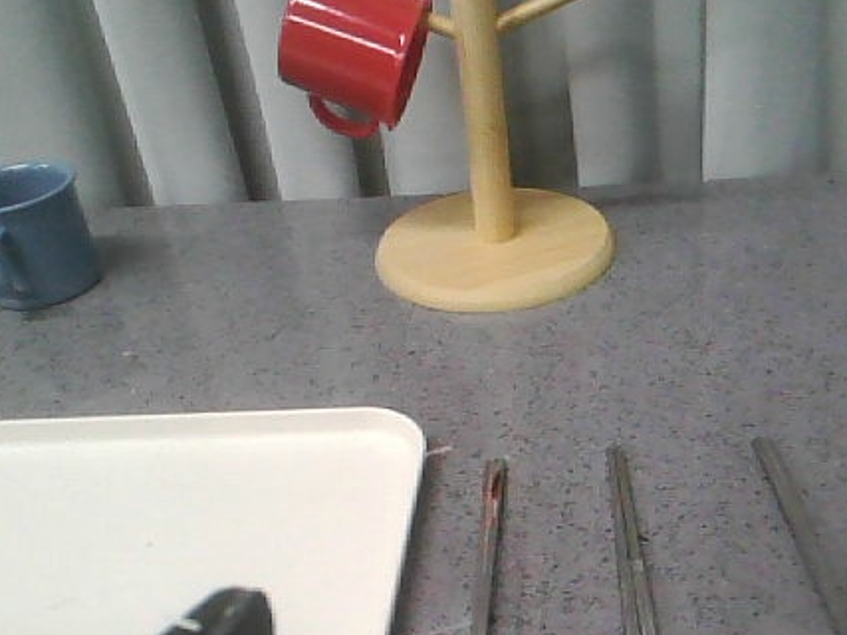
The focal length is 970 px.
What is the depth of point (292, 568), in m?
0.40
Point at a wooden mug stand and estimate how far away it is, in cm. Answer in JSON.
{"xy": [498, 247], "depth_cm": 59.6}
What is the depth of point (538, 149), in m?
0.71
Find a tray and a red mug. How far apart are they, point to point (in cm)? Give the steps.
Tray: pixel (74, 534), depth ~ 41.9 cm
Red mug: pixel (352, 34), depth ~ 50.9 cm
Gap in the image plane ~ 26.4 cm
Depth gap = 50.9 - 41.9 = 9.0 cm
Total distance = sqrt(gap in the image plane**2 + depth gap**2) = sqrt(26.4**2 + 9.0**2) = 27.9 cm
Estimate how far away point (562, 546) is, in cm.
40.1
